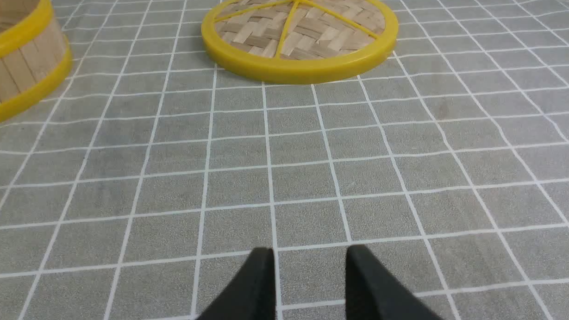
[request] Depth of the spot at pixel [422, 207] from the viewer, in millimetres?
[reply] Close to 285 millimetres.
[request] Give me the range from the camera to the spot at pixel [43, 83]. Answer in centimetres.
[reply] Close to 40.6 centimetres.
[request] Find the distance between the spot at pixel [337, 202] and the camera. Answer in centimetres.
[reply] 29.2 centimetres or so.
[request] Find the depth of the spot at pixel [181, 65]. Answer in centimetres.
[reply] About 44.8 centimetres.
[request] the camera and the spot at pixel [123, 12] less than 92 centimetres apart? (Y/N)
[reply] Y
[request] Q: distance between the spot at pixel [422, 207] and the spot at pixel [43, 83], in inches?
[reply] Roughly 14.2 inches in a straight line.
